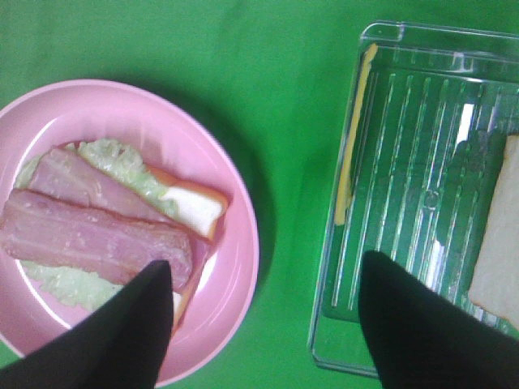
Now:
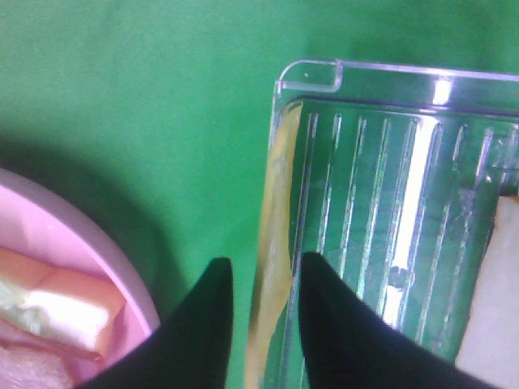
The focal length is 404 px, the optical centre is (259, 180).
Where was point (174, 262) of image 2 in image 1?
[264, 181]
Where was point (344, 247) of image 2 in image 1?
[391, 175]
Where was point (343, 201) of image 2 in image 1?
[392, 139]
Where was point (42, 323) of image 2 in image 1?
[175, 210]
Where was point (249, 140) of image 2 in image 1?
[327, 91]
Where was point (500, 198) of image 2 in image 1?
[508, 137]
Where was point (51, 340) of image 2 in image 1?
[180, 223]
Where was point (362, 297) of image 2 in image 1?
[403, 215]
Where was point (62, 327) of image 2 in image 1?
[187, 215]
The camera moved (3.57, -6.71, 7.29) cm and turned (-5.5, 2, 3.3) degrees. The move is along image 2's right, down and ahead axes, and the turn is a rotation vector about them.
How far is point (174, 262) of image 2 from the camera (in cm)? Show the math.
Match in image 1: (264, 181)
Lens distortion: small
With the camera's turn undone = (264, 181) rotated by (5.5, -2, -3.3) degrees = (249, 142)
Shift in y = 142 − 262 = -120 px
Pixels from centre = 142 − 180 = -38 px
Depth = (focal length × move down − pixels from centre × move ahead) / shift = (404 × (-6.71) − (-38) × 7.29) / (-120) = (-2710.84 − (-277.02)) / (-120) = -2433.82 / (-120) = 20.3 cm
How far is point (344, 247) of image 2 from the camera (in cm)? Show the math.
Match in image 1: (391, 175)
Lens distortion: small
With the camera's turn undone = (391, 175) rotated by (5.5, -2, -3.3) degrees = (375, 129)
Shift in y = 129 − 247 = -118 px
Pixels from centre = 129 − 180 = -51 px
Depth = (focal length × move down − pixels from centre × move ahead) / shift = (404 × (-6.71) − (-51) × 7.29) / (-118) = (-2710.84 − (-371.79)) / (-118) = -2339.05 / (-118) = 19.8 cm
